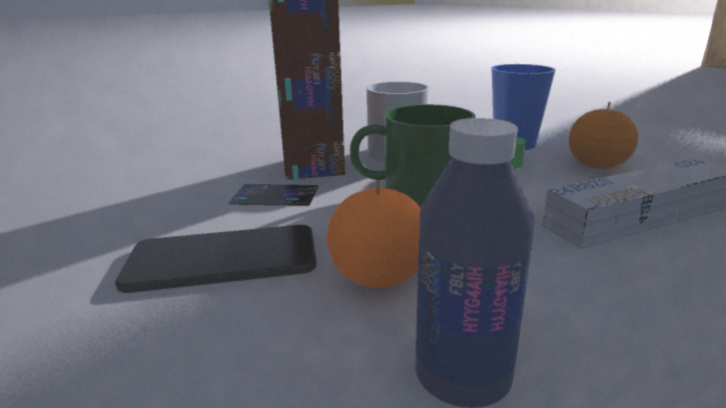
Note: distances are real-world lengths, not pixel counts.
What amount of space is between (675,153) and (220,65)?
3.836 ft

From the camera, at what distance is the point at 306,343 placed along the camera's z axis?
0.30 metres

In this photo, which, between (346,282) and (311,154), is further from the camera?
(311,154)

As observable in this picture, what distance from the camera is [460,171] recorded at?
215 mm

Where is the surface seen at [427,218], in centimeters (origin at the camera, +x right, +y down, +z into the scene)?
(3.1, 0.7, 22.6)

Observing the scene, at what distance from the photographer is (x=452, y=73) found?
118.1 cm

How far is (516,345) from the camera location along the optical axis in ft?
0.82

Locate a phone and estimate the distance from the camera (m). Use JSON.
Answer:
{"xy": [217, 258], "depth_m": 0.379}

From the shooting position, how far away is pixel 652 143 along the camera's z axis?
0.65 m

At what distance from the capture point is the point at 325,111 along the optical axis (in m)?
0.52

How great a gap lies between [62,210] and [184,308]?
0.25m

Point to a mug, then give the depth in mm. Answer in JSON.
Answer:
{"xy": [412, 147], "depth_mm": 446}

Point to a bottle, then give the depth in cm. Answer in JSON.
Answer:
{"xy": [473, 268], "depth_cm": 21.6}

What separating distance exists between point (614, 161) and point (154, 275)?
1.596 feet

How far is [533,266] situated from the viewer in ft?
1.22

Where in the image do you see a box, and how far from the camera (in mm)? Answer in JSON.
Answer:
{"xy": [308, 80], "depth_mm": 507}

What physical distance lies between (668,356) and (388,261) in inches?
6.95

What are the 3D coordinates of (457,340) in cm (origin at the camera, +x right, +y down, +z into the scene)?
(4.6, 6.7, 23.5)

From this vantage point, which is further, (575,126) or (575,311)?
(575,126)

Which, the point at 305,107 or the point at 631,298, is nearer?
the point at 631,298

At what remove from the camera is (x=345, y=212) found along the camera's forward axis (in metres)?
0.33
